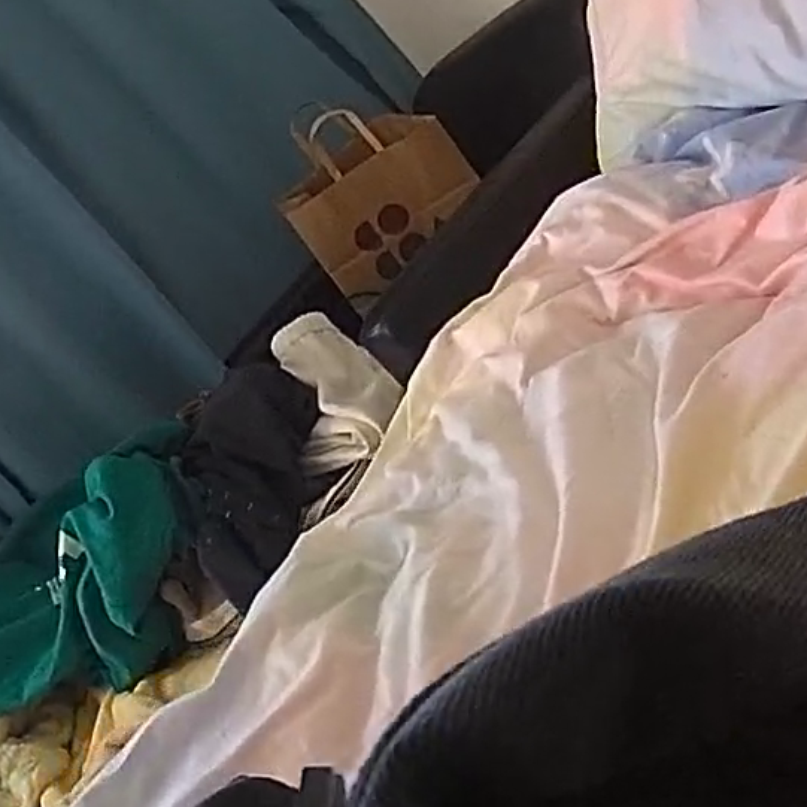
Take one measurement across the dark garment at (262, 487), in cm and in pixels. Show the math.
Physical size ≈ 16.8 cm
Endpoints: (182, 479), (308, 492)
Apparent size = sqrt((308 - 182)^2 + (492 - 479)^2) = 127 px
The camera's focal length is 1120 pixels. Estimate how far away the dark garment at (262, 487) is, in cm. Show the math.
Depth = focal length * physical size / apparent size = 1120 * 16.8 / 127 = 148.2 cm
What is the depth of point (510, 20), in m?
1.662
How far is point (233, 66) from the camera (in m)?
1.888
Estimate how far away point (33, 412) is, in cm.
172.8
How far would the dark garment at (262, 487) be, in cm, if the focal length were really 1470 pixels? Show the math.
Depth = focal length * physical size / apparent size = 1470 * 16.8 / 127 = 194.5 cm
